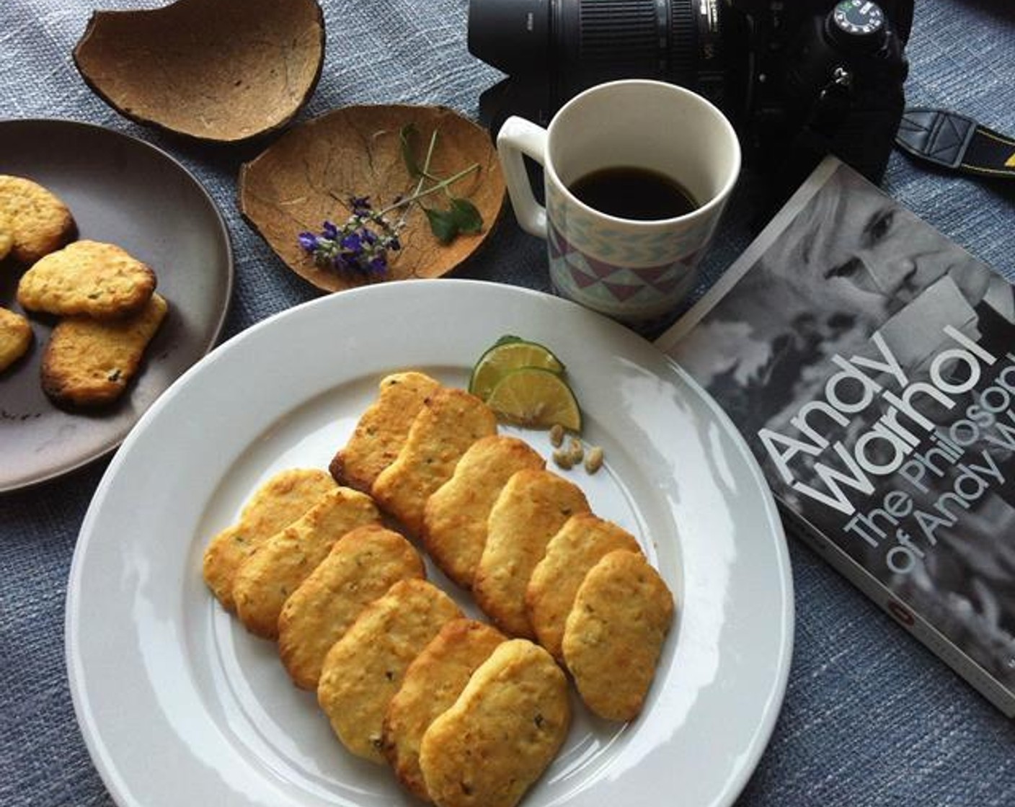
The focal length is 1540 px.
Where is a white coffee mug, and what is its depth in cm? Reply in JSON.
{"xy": [613, 242], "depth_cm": 62.7}
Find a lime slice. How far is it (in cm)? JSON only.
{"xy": [509, 362], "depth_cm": 65.4}
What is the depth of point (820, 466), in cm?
65.0
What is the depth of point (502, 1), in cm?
68.9
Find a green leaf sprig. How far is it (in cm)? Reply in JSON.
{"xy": [423, 176], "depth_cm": 72.6}
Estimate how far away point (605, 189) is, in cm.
66.7
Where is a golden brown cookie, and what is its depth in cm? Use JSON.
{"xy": [378, 661], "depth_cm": 58.1}
